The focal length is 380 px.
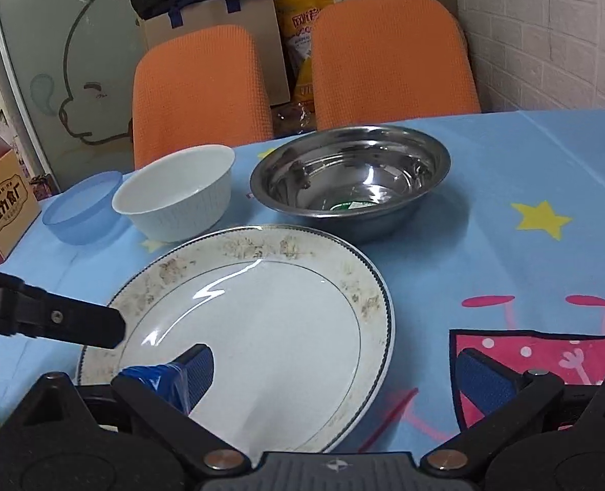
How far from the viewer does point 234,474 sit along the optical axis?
5.4 cm

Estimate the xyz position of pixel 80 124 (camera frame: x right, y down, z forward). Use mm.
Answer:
(-984, -531, 1414)

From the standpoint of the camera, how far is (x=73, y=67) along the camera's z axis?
126.0 cm

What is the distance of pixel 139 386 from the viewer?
81 millimetres

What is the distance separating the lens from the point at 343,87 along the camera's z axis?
0.81 metres

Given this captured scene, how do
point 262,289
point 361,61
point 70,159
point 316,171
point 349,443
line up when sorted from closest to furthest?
point 349,443, point 262,289, point 316,171, point 361,61, point 70,159

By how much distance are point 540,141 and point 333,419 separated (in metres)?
0.36

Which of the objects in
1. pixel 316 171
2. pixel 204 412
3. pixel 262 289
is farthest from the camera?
pixel 316 171

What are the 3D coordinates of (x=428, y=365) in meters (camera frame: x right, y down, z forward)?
(0.062, 0.060, 0.177)

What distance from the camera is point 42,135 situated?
4.716 ft

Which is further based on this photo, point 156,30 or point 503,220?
point 156,30

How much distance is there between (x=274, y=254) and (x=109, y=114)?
1.50m

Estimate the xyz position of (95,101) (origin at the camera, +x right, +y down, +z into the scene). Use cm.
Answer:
(-88.3, -60.2, 135.8)

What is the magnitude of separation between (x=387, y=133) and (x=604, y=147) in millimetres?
257

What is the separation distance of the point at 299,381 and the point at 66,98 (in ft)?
5.60

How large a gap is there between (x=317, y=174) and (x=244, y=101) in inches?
22.40

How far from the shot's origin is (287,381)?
0.611ft

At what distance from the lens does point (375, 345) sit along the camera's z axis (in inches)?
6.55

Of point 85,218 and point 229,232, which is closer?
point 229,232

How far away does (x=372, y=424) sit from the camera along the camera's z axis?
159 mm

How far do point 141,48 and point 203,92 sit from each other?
0.70 meters

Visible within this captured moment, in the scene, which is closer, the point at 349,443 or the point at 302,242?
the point at 349,443

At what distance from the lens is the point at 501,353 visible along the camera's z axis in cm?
17.1
